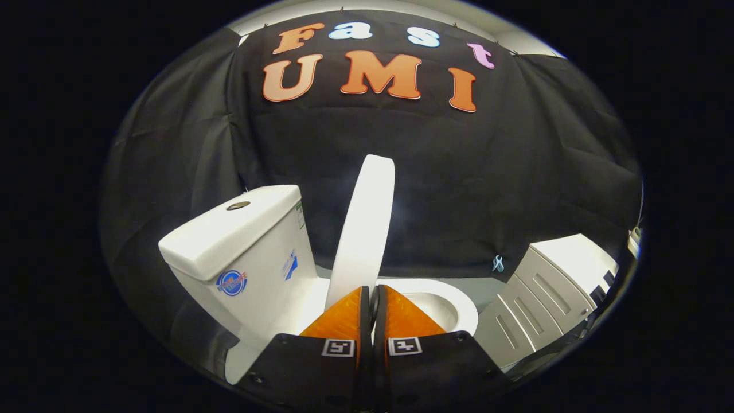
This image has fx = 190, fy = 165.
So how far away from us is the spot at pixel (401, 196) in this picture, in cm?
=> 108.2 cm
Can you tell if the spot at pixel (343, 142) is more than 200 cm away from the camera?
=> no
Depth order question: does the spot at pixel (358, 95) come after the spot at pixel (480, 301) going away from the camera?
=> no
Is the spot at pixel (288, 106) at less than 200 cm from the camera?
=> yes
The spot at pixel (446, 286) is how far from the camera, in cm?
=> 51.6 cm
